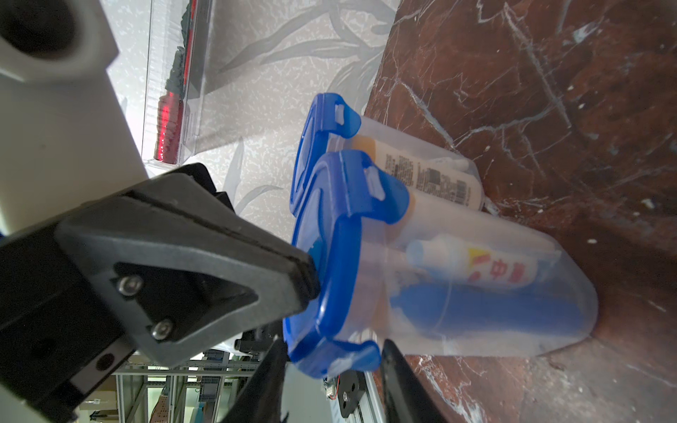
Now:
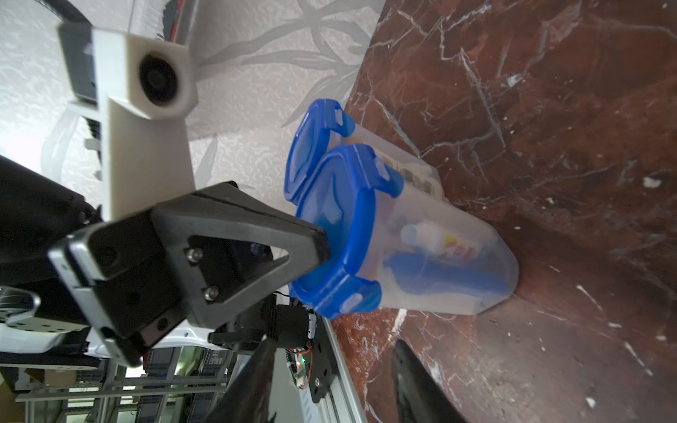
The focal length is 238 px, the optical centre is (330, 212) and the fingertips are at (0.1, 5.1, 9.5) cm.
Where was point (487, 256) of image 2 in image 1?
[547, 279]
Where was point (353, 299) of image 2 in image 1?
[340, 364]
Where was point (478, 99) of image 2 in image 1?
[530, 66]
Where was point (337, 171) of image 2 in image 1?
[324, 187]
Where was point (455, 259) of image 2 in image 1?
[496, 282]
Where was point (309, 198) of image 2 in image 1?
[304, 215]
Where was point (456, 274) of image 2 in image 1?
[501, 307]
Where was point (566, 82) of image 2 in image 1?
[673, 22]
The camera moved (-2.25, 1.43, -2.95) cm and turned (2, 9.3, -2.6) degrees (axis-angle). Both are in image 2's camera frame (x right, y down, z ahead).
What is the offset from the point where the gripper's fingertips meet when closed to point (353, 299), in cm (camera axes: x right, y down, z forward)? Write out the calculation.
Same point in image 1: (340, 364)
Lens distortion: small
Without the rotation = (340, 364) rotated by (-2, -9.3, 2.6) degrees = (294, 377)
Disparity in y = 377 − 299 = 78 px
Pixels from centre = 377 − 212 = 165 px
Depth = (focal length × move down − pixels from centre × move ahead) ÷ disparity = (238 × 1.43 − 165 × (-2.95)) ÷ 78 = (340.34 − (-486.75)) ÷ 78 = 827.09 ÷ 78 = 10.6 cm
Right of the camera ≈ 1.0 cm
Down from the camera ≈ 3.6 cm
From the fingertips = (right, down, depth) − fingertips = (1.0, 3.6, 10.6) − (0.1, 5.1, 9.5) = (0.9, -1.5, 1.1) cm
Between the fingers? no
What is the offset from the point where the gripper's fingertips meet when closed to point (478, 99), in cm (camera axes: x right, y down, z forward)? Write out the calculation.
Same point in image 1: (530, 66)
Lens distortion: small
Without the rotation = (530, 66) rotated by (-2, -9.3, 2.6) degrees = (474, 100)
Disparity in x = 474 − 478 = -4 px, too small to triangulate
Depth by eye ≈ 23.6 cm
Right of the camera ≈ 14.7 cm
Down from the camera ≈ -10.5 cm
From the fingertips = (right, down, depth) − fingertips = (14.7, -10.5, 23.6) − (0.1, 5.1, 9.5) = (14.6, -15.6, 14.1) cm
Between the fingers? no
